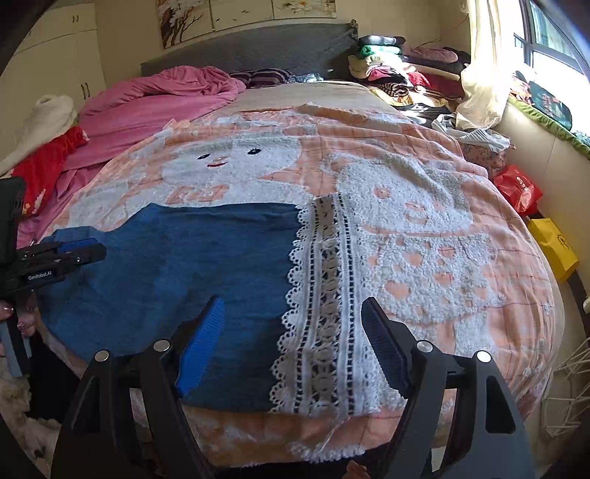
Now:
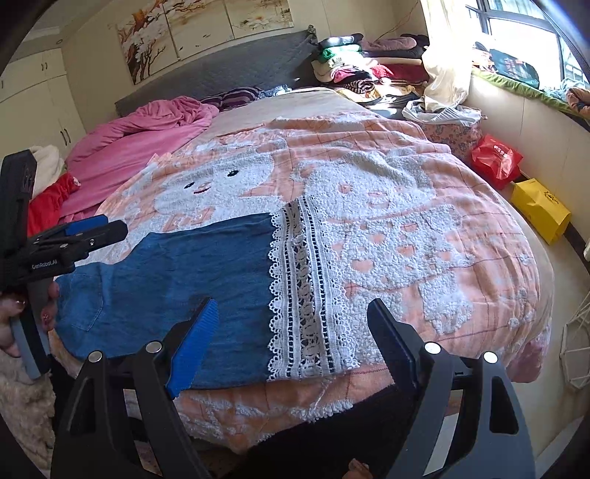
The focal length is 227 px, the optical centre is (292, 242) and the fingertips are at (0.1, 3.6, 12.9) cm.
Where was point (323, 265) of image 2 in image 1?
[356, 281]
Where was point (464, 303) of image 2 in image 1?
[492, 348]
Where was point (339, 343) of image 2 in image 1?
[366, 383]
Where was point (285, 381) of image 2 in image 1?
[290, 416]
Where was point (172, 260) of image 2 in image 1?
[169, 241]
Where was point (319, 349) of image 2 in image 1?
[336, 384]
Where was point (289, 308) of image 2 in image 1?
[307, 326]
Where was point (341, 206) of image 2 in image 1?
[376, 212]
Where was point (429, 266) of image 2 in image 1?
[466, 302]
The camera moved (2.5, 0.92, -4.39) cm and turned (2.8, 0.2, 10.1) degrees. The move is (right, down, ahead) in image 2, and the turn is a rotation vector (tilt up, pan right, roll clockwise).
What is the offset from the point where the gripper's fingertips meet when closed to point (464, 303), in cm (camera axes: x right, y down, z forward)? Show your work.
Match in image 1: (492, 348)
Lens distortion: too large to triangulate
Estimated depth ≈ 16.2 cm
Right of the camera ≈ 16.2 cm
Down from the camera ≈ 5.7 cm
From the fingertips = (right, down, depth) − fingertips = (16.2, 5.7, 16.2) − (0.1, 3.6, 12.9) = (16.1, 2.1, 3.3) cm
Between the fingers? no
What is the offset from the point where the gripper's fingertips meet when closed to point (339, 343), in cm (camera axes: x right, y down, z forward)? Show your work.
Match in image 1: (366, 383)
Lens distortion: too large to triangulate
Estimated depth ≈ 15.8 cm
Right of the camera ≈ 3.6 cm
Down from the camera ≈ 7.7 cm
From the fingertips = (right, down, depth) − fingertips = (3.6, 7.7, 15.8) − (0.1, 3.6, 12.9) = (3.5, 4.1, 2.9) cm
Between the fingers? no
